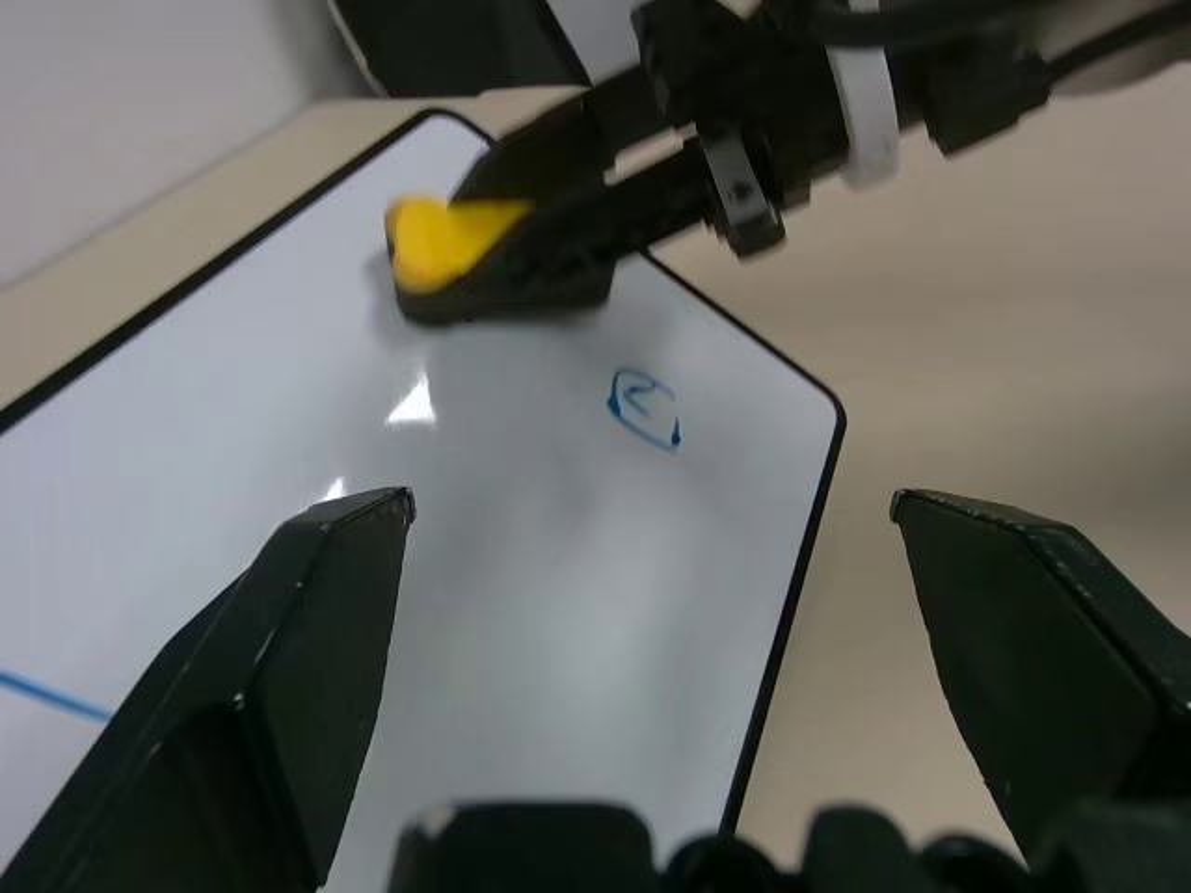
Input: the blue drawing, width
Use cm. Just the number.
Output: 2.8
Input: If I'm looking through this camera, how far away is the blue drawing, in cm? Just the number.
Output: 24.5
